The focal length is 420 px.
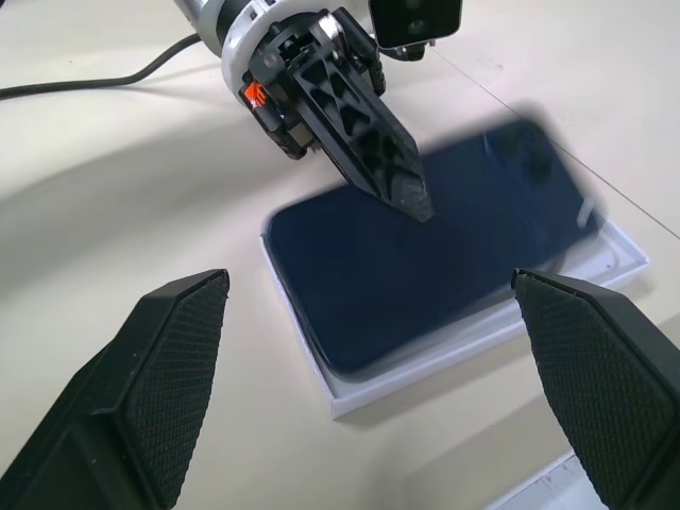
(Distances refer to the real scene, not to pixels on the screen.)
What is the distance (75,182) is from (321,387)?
0.679 feet

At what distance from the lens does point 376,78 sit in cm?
20.2

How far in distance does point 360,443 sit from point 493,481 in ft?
0.169

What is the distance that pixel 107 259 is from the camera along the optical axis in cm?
22.7

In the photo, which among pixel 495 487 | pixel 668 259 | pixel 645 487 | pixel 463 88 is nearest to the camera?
pixel 645 487

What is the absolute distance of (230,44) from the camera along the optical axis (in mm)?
180

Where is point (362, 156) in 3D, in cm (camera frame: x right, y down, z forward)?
(1.1, -3.9, 16.7)

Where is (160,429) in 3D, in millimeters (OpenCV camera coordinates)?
(-27, 27, 65)

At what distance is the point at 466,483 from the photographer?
0.157m

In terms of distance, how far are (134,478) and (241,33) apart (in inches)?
6.76

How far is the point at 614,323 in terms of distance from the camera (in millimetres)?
69

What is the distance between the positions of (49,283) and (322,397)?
0.158 m

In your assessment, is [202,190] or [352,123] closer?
[352,123]

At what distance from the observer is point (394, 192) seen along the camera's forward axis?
168mm

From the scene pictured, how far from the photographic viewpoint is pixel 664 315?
19.8 cm

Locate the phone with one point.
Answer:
(424, 266)

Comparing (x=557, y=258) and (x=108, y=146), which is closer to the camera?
(x=557, y=258)

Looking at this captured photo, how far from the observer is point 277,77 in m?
0.174
